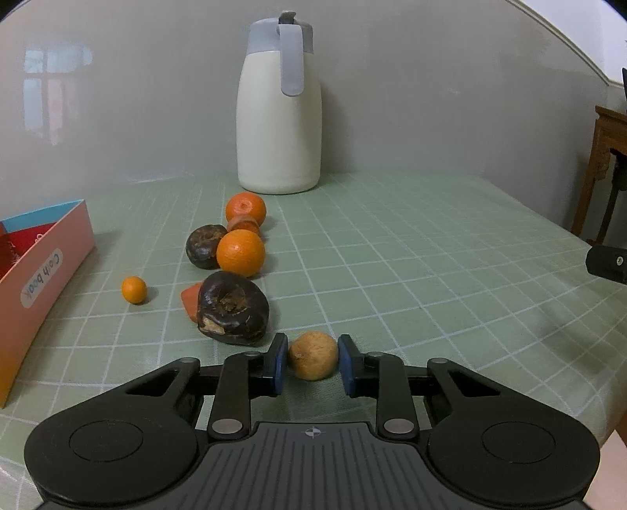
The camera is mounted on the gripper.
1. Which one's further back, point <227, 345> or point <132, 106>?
point <132, 106>
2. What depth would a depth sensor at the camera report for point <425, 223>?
roughly 334 mm
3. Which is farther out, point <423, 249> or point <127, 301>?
point <423, 249>
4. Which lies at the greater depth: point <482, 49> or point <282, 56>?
point <482, 49>
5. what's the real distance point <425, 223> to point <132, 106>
roughly 497 mm
